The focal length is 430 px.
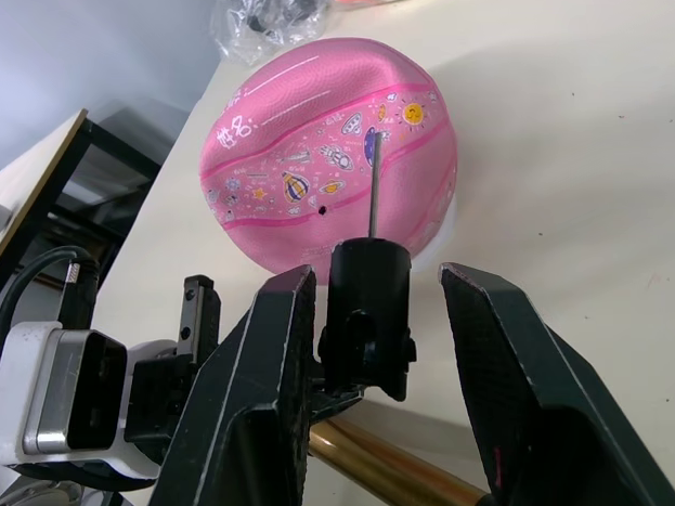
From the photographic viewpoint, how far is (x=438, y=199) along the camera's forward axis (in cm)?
24.1

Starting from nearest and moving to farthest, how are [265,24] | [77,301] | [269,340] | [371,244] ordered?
[269,340] → [371,244] → [77,301] → [265,24]

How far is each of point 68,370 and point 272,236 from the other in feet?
0.526

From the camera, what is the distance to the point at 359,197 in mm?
250

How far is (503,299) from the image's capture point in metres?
0.077

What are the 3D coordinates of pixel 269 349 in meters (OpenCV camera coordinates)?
(-0.011, 0.015, 0.066)

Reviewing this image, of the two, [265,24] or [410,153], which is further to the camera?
[265,24]

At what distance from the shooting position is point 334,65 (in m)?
0.228

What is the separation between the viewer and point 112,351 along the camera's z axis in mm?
172

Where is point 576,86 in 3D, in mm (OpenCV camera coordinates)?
(166, -116, 286)

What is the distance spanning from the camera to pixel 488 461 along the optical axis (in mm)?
80

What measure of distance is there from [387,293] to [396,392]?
21 mm

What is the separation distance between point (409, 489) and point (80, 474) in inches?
6.06

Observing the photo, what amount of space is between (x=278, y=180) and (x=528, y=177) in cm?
16.5

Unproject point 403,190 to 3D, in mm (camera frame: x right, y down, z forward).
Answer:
(36, -35, 230)

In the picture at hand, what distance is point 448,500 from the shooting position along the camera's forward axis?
19.8 cm

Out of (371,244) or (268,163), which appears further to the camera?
(268,163)

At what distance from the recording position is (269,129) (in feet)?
0.848

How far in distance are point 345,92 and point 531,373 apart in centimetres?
20.2

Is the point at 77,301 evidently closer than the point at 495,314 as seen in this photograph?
No

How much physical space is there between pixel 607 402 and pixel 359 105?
0.658ft

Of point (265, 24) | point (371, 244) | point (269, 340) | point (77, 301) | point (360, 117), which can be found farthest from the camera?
point (265, 24)

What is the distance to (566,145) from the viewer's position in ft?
0.884
